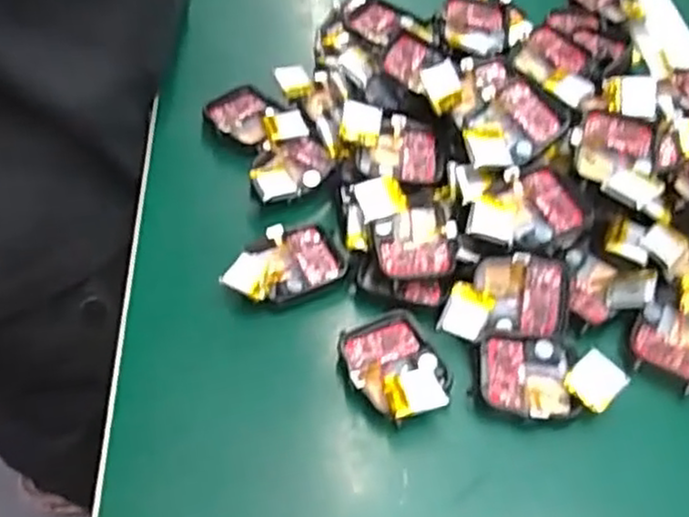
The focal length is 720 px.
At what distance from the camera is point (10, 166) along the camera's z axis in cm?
34.8

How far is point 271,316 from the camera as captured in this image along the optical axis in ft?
1.053

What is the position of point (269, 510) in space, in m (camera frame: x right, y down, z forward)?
(-0.028, 0.094, 0.269)

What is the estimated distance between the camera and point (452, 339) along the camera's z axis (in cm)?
31.1

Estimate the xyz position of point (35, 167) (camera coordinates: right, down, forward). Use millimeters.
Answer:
(-151, -45, 353)

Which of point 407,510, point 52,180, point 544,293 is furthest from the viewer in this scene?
point 52,180

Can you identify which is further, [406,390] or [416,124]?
[416,124]

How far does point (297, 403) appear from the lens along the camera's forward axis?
0.296 m

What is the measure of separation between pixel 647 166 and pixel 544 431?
0.424 ft

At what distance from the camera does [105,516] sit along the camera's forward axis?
264mm

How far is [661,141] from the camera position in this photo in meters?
0.338

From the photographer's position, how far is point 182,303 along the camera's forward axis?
324 millimetres

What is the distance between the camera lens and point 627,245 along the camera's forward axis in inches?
13.27

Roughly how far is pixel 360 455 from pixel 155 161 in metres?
0.191

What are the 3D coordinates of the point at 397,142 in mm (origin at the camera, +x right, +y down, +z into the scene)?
(26, -57, 357)

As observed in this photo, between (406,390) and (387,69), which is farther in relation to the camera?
(387,69)

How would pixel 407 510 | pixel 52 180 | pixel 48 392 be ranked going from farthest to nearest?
pixel 48 392, pixel 52 180, pixel 407 510

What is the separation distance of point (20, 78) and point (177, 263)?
109mm

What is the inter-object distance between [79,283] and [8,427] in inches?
4.74

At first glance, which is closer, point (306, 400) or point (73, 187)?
point (306, 400)

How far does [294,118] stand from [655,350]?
20.7cm

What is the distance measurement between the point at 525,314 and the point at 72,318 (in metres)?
0.234

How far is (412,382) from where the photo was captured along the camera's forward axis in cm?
28.8
